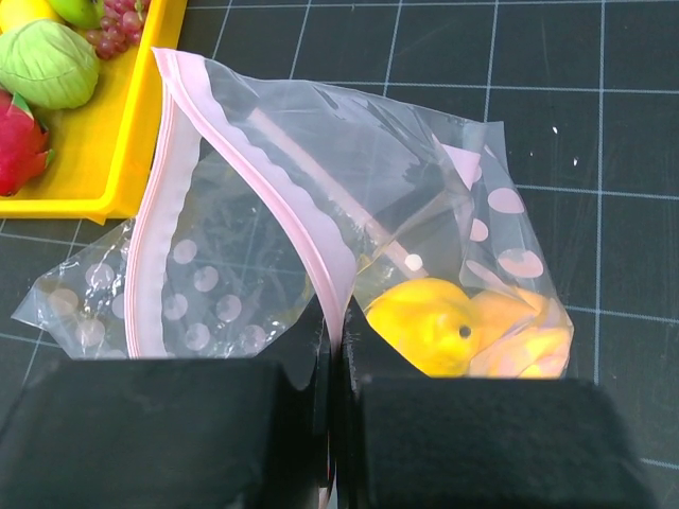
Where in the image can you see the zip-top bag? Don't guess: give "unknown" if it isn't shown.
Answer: (424, 202)
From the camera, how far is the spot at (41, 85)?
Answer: ~44 centimeters
